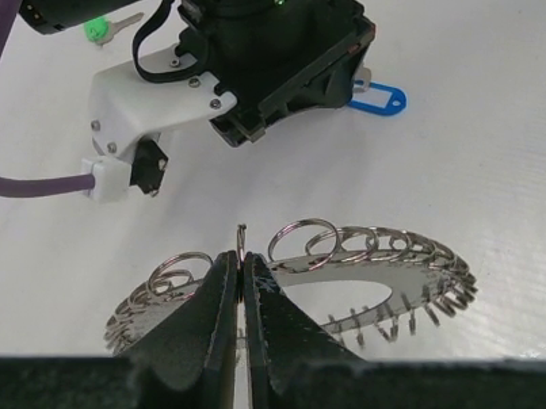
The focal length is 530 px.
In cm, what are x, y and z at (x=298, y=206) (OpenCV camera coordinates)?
(1.7, 0.1, 36.6)

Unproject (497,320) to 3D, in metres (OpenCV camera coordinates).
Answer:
(0.126, 0.065, 0.304)

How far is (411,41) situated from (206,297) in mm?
330

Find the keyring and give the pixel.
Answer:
[396,257]

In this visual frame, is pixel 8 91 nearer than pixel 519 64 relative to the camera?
No

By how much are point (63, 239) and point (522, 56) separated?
0.36 meters

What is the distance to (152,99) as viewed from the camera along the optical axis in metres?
0.26

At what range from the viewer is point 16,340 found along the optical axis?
1.308 feet

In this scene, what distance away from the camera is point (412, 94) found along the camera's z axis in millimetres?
370

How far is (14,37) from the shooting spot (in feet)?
1.75

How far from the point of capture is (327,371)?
0.03 meters

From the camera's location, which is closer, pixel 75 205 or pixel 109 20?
pixel 75 205

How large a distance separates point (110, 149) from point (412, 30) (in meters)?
0.24

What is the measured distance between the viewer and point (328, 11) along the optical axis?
281 millimetres

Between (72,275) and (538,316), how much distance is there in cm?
32.0

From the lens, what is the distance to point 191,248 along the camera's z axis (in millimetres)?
380

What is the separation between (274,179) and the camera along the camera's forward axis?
0.38 metres

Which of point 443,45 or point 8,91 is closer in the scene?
point 443,45
